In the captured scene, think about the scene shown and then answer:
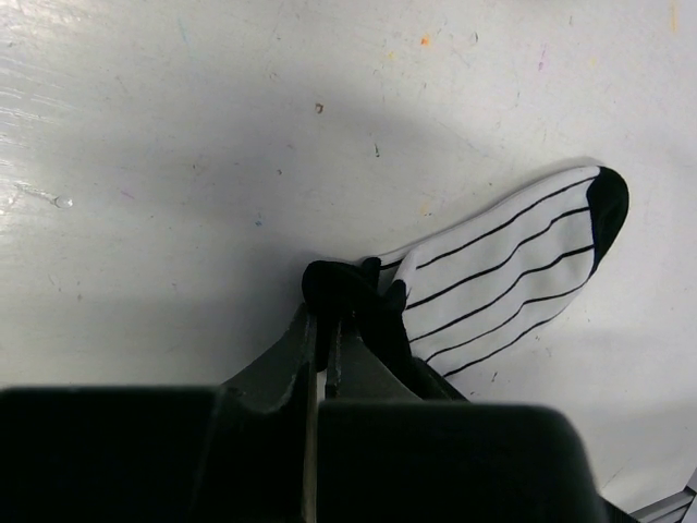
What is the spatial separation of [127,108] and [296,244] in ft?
0.206

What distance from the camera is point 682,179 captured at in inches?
9.86

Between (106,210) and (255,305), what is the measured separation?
0.177 feet

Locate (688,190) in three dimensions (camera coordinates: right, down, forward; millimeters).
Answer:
(210, -46, 259)

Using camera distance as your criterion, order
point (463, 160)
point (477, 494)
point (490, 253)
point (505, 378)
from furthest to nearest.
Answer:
point (505, 378) → point (490, 253) → point (463, 160) → point (477, 494)

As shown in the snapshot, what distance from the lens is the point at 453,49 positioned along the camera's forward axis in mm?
146

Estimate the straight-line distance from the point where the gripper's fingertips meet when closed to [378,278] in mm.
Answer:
26

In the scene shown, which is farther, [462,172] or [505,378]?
[505,378]

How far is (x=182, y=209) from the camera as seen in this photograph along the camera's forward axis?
0.122 meters

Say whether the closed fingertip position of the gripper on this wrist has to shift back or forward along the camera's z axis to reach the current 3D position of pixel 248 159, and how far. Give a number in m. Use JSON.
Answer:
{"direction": "back", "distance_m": 0.023}

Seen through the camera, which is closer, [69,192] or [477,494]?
[477,494]

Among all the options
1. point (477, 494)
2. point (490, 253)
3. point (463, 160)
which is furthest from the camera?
point (490, 253)

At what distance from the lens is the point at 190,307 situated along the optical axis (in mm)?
134

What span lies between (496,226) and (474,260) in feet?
0.059

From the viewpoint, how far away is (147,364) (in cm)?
13.4

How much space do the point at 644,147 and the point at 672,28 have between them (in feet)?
0.178

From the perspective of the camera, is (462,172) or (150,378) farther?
(462,172)

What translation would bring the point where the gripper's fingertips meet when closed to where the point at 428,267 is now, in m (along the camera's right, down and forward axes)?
(0.039, -0.016, 0.026)

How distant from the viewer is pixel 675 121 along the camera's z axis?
0.226 metres

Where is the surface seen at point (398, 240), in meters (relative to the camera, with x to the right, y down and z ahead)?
(0.020, -0.009, 0.164)

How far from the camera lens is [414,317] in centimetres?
18.1

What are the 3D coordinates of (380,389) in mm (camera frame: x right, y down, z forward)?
(6, 23, 78)

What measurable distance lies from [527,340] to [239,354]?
0.161 m

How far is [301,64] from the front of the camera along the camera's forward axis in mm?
124

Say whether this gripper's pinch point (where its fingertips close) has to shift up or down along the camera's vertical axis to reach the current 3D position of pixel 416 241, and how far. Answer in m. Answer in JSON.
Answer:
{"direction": "up", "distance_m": 0.027}

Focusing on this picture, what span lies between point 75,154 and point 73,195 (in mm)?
11

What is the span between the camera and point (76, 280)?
0.380 feet
